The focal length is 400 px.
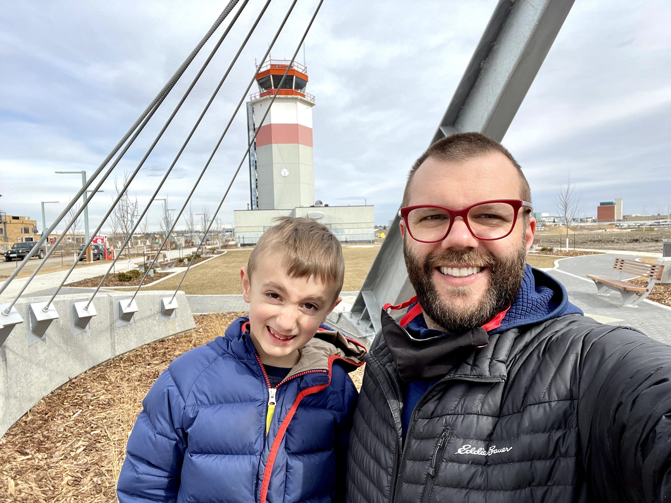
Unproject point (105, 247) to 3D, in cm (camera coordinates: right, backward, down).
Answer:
(-1605, -2769, -30)

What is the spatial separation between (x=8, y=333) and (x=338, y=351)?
376 cm

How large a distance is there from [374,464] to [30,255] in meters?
3.81

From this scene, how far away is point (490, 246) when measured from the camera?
1366 millimetres

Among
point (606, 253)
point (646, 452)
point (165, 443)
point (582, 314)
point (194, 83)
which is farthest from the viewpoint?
point (606, 253)

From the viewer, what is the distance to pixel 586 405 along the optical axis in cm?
98

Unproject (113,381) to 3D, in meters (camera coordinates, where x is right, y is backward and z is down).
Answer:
(-2.87, -5.14, 1.68)

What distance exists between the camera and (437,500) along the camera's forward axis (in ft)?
3.65

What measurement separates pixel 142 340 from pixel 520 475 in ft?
22.6

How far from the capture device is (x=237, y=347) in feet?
5.89

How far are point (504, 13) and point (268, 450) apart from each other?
10.4 ft

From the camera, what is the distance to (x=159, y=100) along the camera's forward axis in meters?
3.33

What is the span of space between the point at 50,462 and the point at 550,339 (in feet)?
13.6

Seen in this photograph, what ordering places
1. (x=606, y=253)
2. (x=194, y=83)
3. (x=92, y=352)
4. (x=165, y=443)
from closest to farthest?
1. (x=165, y=443)
2. (x=194, y=83)
3. (x=92, y=352)
4. (x=606, y=253)

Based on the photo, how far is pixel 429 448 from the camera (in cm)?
117

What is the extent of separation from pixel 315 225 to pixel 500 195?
3.08 feet

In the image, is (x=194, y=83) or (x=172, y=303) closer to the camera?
(x=194, y=83)

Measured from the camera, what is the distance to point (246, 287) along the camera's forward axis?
1.99 m

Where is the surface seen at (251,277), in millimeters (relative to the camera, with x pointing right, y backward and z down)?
(-408, -1926, 124)

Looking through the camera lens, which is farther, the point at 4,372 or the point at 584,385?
the point at 4,372

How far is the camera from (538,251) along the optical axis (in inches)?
1117

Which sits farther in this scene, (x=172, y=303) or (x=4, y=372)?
(x=172, y=303)

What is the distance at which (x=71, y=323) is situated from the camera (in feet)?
16.7
